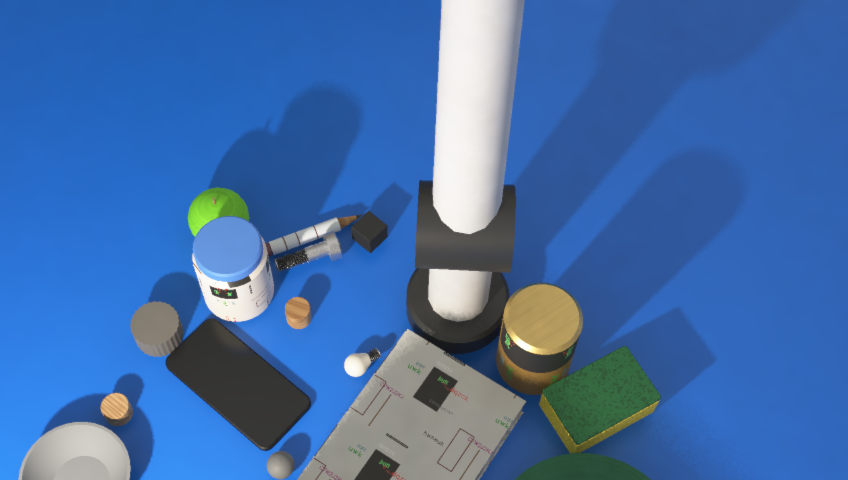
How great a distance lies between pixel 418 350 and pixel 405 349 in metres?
0.01

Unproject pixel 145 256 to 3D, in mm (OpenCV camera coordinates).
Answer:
(-292, 17, 1275)

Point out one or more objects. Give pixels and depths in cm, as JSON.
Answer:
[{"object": "cube", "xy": [369, 231], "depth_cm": 126.3}, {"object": "can", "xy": [538, 337], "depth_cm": 111.8}]

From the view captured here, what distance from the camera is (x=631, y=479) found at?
3.771 feet

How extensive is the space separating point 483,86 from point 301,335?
16.26 inches

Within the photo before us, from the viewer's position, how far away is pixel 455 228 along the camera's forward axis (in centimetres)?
105.6

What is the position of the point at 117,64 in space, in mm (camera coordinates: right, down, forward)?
(-351, -201, 1392)

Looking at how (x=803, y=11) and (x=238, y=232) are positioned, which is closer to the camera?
(x=238, y=232)

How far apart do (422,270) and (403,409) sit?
0.490 feet

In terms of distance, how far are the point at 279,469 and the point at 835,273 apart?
24.11 inches

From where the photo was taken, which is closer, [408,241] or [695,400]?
[695,400]

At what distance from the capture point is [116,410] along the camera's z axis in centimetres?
117.0

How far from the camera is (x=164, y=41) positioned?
4.622 ft

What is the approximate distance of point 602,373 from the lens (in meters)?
1.18

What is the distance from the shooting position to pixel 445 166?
100.6cm

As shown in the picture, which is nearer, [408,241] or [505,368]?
[505,368]

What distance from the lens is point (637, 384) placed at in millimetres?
1174

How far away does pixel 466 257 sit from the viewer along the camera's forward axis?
1071 mm
